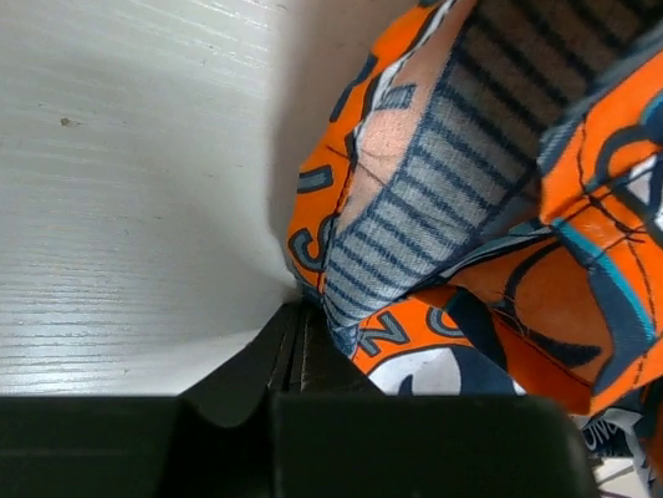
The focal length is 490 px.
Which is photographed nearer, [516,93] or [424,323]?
[516,93]

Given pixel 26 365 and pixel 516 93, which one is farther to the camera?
pixel 26 365

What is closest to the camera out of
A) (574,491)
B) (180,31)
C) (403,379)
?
(574,491)

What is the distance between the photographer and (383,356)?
0.433 feet

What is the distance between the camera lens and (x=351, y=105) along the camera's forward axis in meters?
0.095

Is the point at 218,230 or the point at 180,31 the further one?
the point at 218,230

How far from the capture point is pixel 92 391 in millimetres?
142

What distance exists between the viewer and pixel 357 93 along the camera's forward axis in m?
0.093

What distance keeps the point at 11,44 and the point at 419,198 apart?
72 mm

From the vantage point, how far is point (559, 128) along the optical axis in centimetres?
8.0

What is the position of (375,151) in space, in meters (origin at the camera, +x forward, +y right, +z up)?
(0.095, 0.008, 0.019)

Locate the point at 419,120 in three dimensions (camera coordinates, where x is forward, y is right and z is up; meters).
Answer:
(0.089, 0.016, 0.023)

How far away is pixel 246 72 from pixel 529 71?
46 millimetres

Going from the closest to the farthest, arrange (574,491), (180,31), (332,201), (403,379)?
(574,491)
(180,31)
(332,201)
(403,379)

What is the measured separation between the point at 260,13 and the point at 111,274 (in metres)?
0.066

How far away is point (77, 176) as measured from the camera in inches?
3.48

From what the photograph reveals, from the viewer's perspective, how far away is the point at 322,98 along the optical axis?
9.3 cm

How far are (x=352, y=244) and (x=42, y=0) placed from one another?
7.0cm

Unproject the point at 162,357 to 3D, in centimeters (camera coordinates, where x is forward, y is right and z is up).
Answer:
(14.1, -5.0, -3.2)

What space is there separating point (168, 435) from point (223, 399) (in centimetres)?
4.4

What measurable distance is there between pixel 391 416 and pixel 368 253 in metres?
0.076

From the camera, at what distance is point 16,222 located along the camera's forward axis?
0.091m

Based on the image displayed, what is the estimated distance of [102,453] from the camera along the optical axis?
31mm
